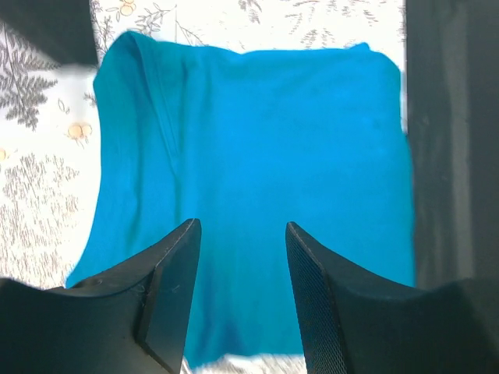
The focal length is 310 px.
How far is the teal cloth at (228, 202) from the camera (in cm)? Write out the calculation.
Real size: about 22.4 cm
Endpoints: (99, 196), (413, 212)
Apparent size = sqrt((413 - 99)^2 + (212 - 196)^2) = 314 px
Distance = focal length * real size / apparent size = 310 * 22.4 / 314 = 22.1 cm
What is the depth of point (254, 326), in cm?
21.0
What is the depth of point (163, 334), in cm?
8.6
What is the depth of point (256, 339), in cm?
20.9
